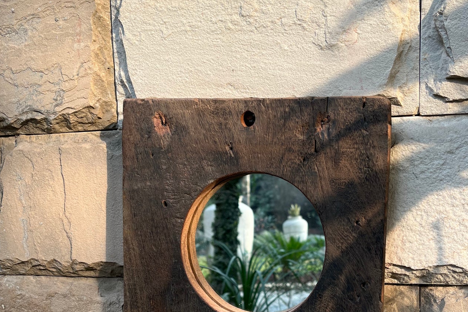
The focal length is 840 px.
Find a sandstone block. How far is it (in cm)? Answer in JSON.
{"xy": [274, 26], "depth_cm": 97.6}
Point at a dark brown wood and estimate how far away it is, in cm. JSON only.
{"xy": [285, 152], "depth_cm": 96.2}
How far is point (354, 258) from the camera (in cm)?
95.5
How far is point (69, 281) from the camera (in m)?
1.055
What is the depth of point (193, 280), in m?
1.000
